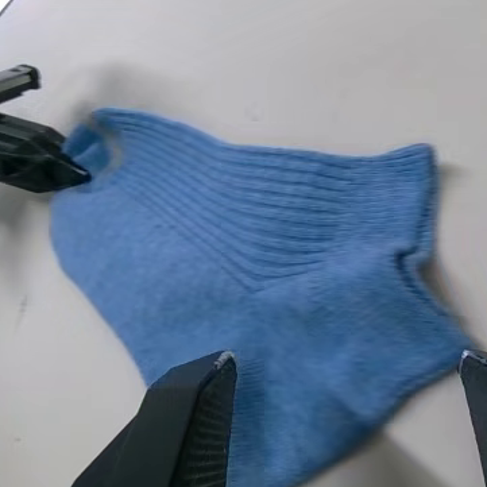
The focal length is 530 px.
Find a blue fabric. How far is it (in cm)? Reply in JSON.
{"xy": [282, 258], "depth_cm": 14.9}
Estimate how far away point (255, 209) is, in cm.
16.5
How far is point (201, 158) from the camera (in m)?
0.20
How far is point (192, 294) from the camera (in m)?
0.17
